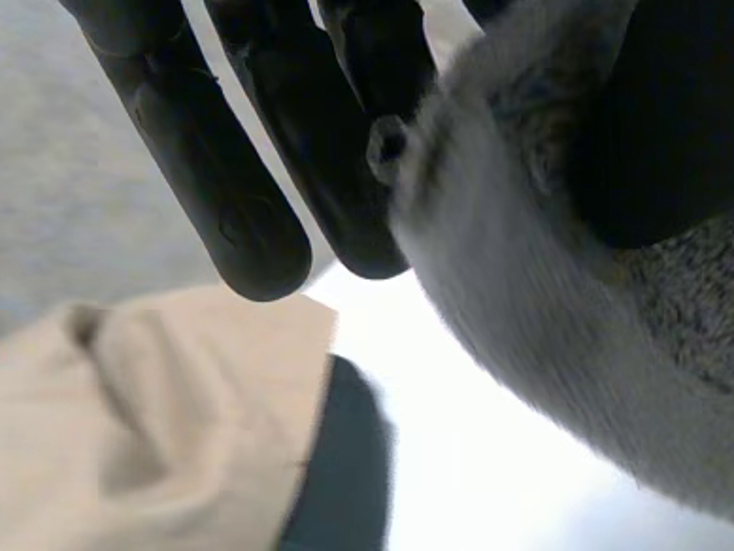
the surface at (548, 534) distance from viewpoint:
27.2 centimetres.
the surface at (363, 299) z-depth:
59.0 centimetres.
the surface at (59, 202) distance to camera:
66.8 centimetres.
